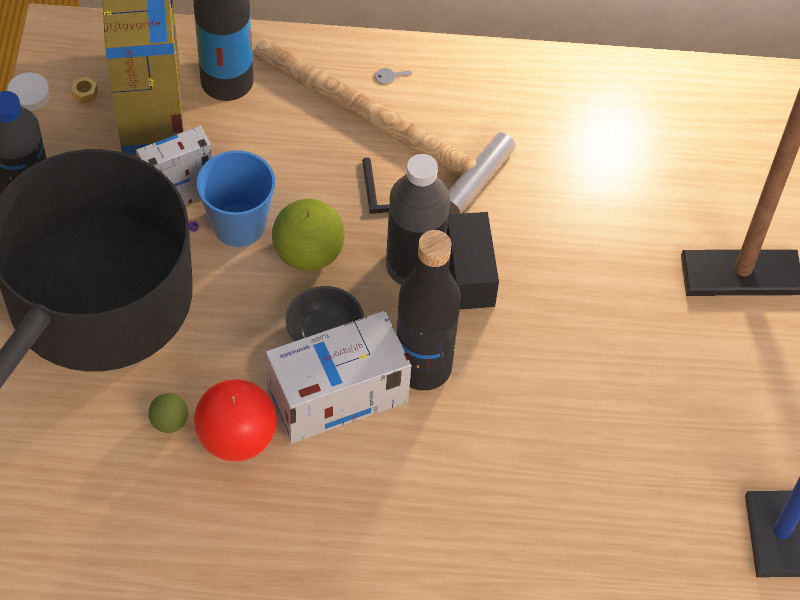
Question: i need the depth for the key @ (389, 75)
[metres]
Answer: 2.08

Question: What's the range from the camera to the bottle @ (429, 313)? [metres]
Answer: 1.75

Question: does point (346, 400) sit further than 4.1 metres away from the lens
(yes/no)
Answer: No

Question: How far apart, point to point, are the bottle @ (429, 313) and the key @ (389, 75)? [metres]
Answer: 0.43

